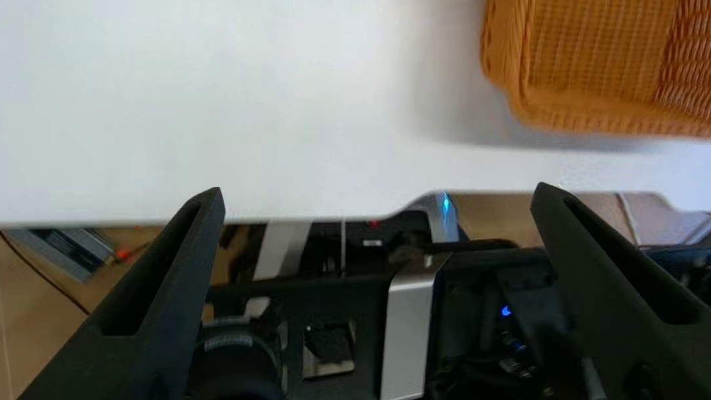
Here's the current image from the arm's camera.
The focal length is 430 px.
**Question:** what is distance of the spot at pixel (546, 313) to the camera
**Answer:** 18.4 inches

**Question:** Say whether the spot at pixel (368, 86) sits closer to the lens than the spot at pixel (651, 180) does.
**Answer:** yes

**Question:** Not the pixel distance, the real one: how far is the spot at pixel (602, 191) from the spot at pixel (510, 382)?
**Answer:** 9.5 inches

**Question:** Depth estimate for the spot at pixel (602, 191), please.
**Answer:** 19.0 inches

